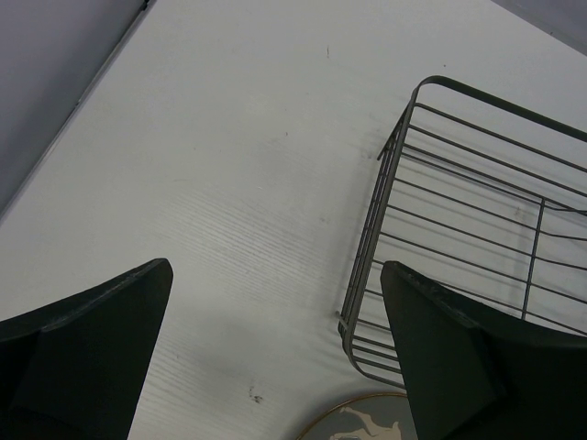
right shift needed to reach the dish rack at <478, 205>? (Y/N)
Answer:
Y
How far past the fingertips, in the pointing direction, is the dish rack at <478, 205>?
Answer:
roughly 0.195 metres
